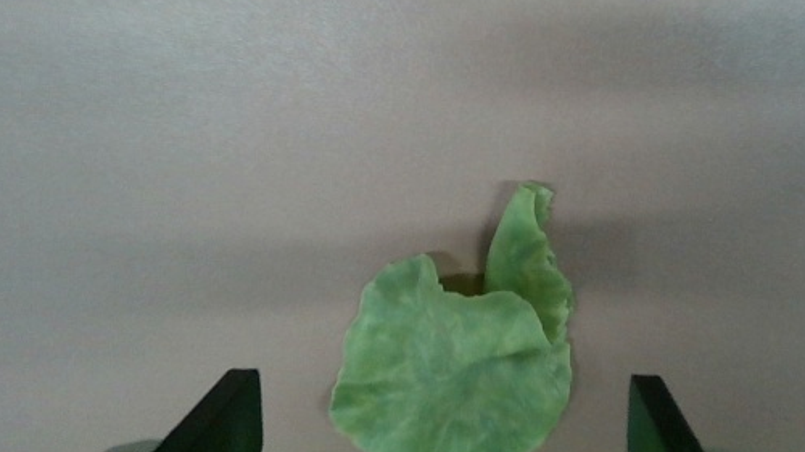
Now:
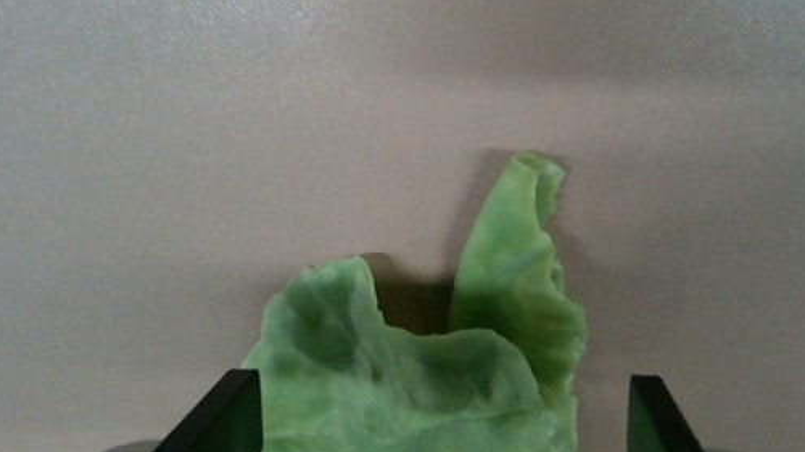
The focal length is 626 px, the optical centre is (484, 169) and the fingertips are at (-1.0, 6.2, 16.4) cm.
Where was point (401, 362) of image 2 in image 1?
[454, 320]
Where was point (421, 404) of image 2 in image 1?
[466, 350]
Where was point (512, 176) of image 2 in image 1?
[519, 195]
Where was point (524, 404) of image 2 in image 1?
[534, 344]
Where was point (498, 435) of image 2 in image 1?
[518, 370]
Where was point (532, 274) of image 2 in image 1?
[535, 257]
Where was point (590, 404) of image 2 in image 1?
[578, 347]
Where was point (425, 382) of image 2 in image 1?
[470, 333]
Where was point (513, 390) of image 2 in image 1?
[527, 334]
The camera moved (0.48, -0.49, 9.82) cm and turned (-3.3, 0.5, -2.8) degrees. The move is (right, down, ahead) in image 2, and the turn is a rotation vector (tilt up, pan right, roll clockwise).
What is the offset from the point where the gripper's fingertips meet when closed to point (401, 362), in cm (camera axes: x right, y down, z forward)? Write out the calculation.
Same point in image 1: (454, 320)
Lens distortion: small
Without the rotation = (454, 320) rotated by (3.3, -0.5, 2.8) degrees = (443, 281)
Parallax in y = 281 - 362 = -81 px
Pixels from centre = 281 - 169 = 112 px
Depth = (focal length * move down - pixels from centre * move ahead) / parallax = (626 * (-0.49) - 112 * 9.82) / (-81) = (-306.74 - 1099.84) / (-81) = -1406.58 / (-81) = 17.4 cm
Right of the camera = (x - centre x) * depth / focal length = (401 - 484) * 17.4 / 626 = -2.3 cm
Down from the camera = (y - centre y) * depth / focal length = (362 - 169) * 17.4 / 626 = 5.4 cm
From the fingertips = (right, down, depth) - fingertips = (-2.3, 5.4, 17.4) - (-1.0, 6.2, 16.4) = (-1.3, -0.8, 1.0) cm
Between the fingers? maybe
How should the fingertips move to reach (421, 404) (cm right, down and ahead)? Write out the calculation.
Same point in image 1: (466, 350)
Lens distortion: small
Without the rotation = (466, 350) rotated by (3.3, -0.5, 2.8) degrees = (453, 310)
Parallax in y = 310 - 404 = -94 px
Pixels from centre = 310 - 169 = 141 px
Depth = (focal length * move down - pixels from centre * move ahead) / parallax = (626 * (-0.49) - 141 * 9.82) / (-94) = (-306.74 - 1384.62) / (-94) = -1691.36 / (-94) = 18.0 cm
Right of the camera = (x - centre x) * depth / focal length = (421 - 484) * 18.0 / 626 = -1.8 cm
Down from the camera = (y - centre y) * depth / focal length = (404 - 169) * 18.0 / 626 = 6.8 cm
From the fingertips = (right, down, depth) - fingertips = (-1.8, 6.8, 18.0) - (-1.0, 6.2, 16.4) = (-0.8, 0.6, 1.6) cm
Between the fingers? no
